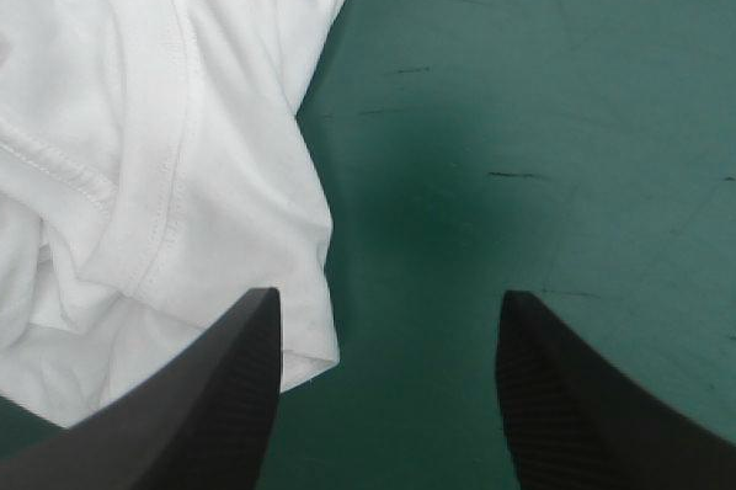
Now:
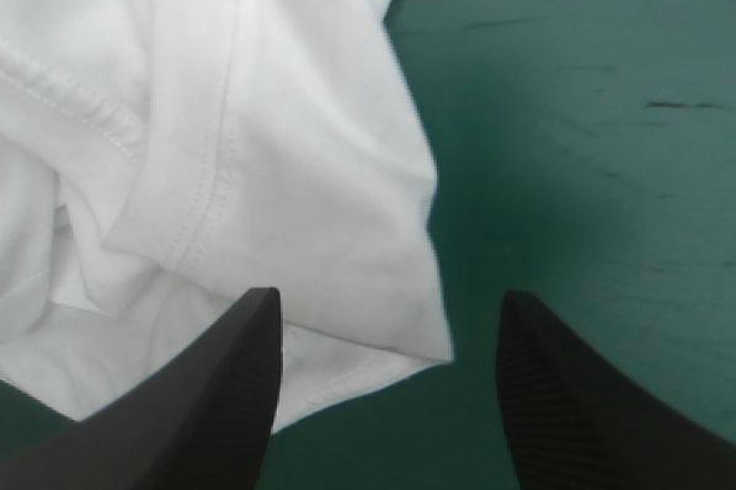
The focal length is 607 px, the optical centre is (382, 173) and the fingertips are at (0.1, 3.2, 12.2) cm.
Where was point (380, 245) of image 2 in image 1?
[288, 277]
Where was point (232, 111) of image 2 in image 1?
[180, 177]
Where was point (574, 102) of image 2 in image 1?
[435, 173]
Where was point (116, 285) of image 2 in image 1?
[86, 308]
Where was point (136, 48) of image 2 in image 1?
[111, 130]
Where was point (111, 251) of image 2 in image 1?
[83, 281]
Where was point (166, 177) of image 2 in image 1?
[129, 226]
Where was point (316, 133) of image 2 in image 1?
[243, 194]
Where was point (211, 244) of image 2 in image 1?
[160, 276]
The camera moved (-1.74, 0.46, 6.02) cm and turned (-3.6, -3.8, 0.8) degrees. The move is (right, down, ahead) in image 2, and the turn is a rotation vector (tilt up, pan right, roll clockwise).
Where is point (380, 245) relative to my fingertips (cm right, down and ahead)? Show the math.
Same point in image 1: (288, 277)
Lens distortion: small
With the camera's turn undone = (288, 277) rotated by (3.6, 3.8, -0.8) degrees = (331, 238)
Shift in x = 331 − 380 = -49 px
Pixels from centre = 331 − 382 = -51 px
Depth = (focal length × move right − pixels from centre × move ahead) / shift = (607 × (-1.74) − (-51) × 6.02) / (-49) = (-1056.18 − (-307.02)) / (-49) = -749.16 / (-49) = 15.3 cm
Right of the camera = (x − centre x) × depth / focal length = (380 − 382) × 15.3 / 607 = -0.1 cm
Down from the camera = (y − centre y) × depth / focal length = (245 − 173) × 15.3 / 607 = 1.8 cm
From the fingertips = (right, down, depth) − fingertips = (-0.1, 1.8, 15.3) − (0.1, 3.2, 12.2) = (-0.2, -1.4, 3.1) cm
Between the fingers? no
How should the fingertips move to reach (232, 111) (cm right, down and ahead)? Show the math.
Same point in image 1: (180, 177)
Lens distortion: small
With the camera's turn undone = (180, 177) rotated by (3.6, 3.8, -0.8) degrees = (223, 142)
Shift in y = 142 − 111 = 31 px
Pixels from centre = 142 − 173 = -31 px
Depth = (focal length × move down − pixels from centre × move ahead) / shift = (607 × 0.46 − (-31) × 6.02) / 31 = (279.22 − (-186.62)) / 31 = 465.84 / 31 = 15.0 cm
Right of the camera = (x − centre x) × depth / focal length = (232 − 382) × 15.0 / 607 = -3.7 cm
Down from the camera = (y − centre y) × depth / focal length = (111 − 173) × 15.0 / 607 = -1.5 cm
From the fingertips = (right, down, depth) − fingertips = (-3.7, -1.5, 15.0) − (0.1, 3.2, 12.2) = (-3.8, -4.7, 2.8) cm
Between the fingers? no
